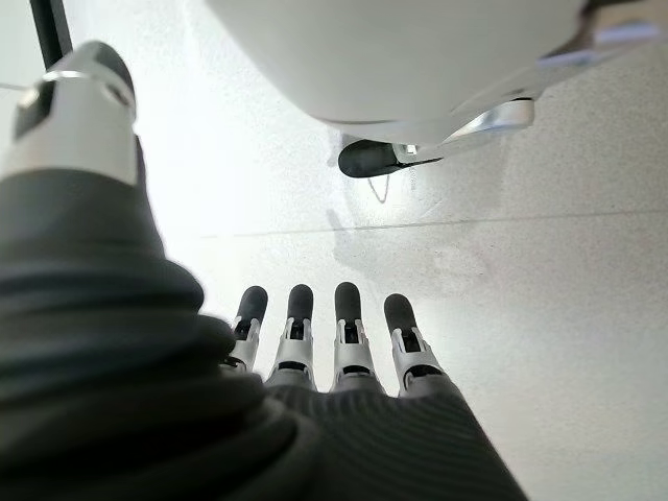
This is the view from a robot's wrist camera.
point (653, 403) z-depth (centimeters): 65.2
front-most of point (166, 227), point (569, 218): point (569, 218)
real distance point (539, 236) to point (255, 192) (centimeters): 53.6
point (653, 403) ↔ point (166, 227) distance (centimeters): 102.8
depth to point (539, 236) (centimeters): 61.0
